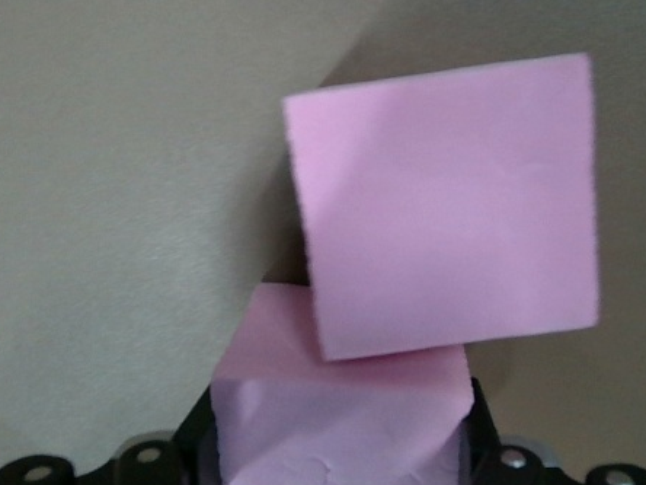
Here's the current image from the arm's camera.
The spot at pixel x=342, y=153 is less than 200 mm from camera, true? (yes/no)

yes

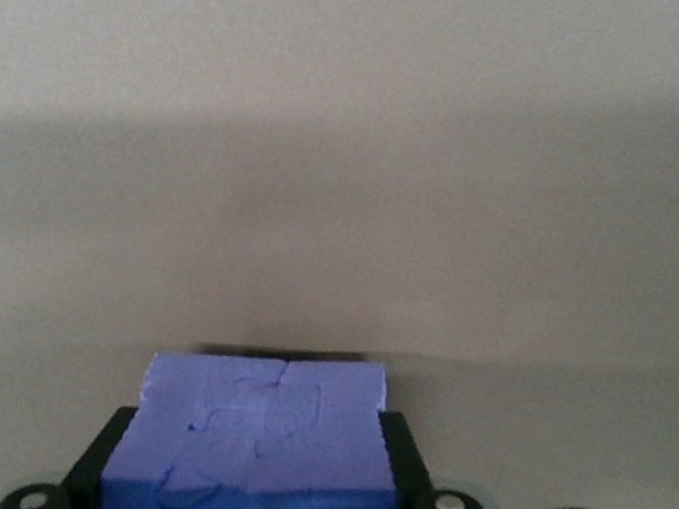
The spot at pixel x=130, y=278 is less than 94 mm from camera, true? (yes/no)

no

